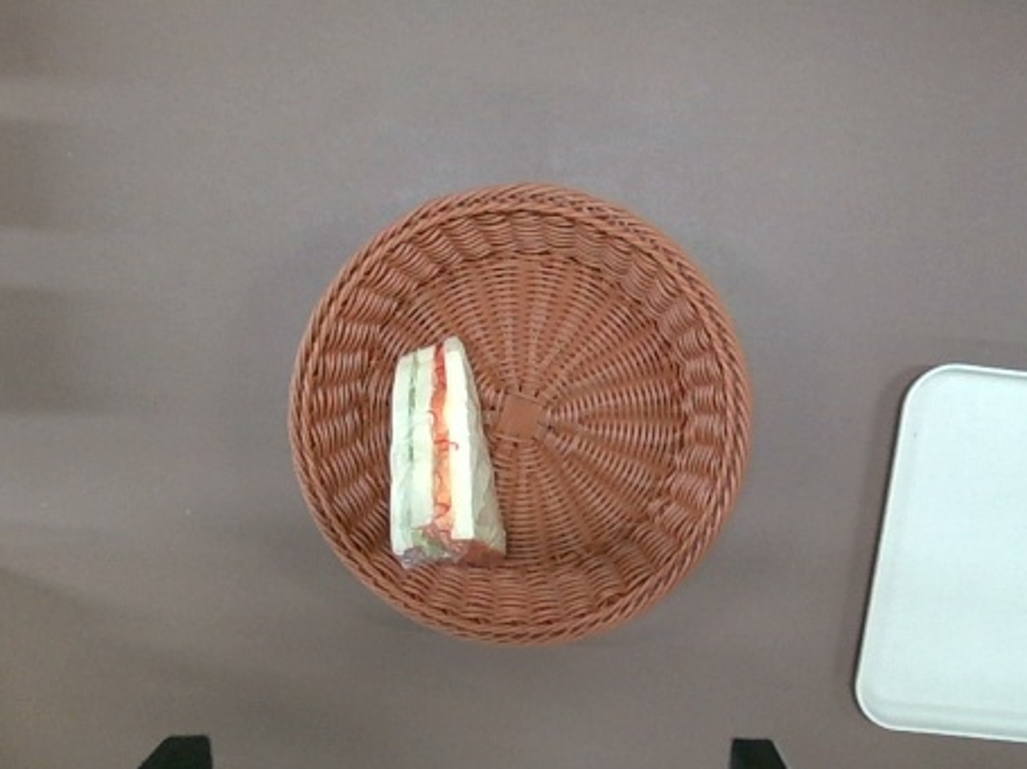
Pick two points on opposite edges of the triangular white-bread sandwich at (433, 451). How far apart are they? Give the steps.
True size ≈ 5.7 cm
Opposite edges: (390, 453), (485, 450)
Size in pixels = √((485 - 390)² + (453 - 450)²) = 95 px
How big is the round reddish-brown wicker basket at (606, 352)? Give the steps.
True size ≈ 28.9 cm
Opposite edges: (358, 253), (682, 576)
Size in pixels = √((682 - 358)² + (576 - 253)²) = 457 px
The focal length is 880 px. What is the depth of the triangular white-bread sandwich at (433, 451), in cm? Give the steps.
Depth = focal length · true size / size in pixels = 880 · 5.7 / 95 = 52.8 cm
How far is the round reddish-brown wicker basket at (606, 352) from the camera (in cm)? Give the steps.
Depth = focal length · true size / size in pixels = 880 · 28.9 / 457 = 55.6 cm
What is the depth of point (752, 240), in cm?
58.8
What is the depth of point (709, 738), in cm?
64.3
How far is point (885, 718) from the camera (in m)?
0.63
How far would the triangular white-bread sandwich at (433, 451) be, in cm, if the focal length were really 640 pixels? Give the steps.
Depth = focal length · true size / size in pixels = 640 · 5.7 / 95 = 38.4 cm
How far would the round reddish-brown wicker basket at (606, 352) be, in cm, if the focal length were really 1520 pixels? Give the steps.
Depth = focal length · true size / size in pixels = 1520 · 28.9 / 457 = 96.1 cm
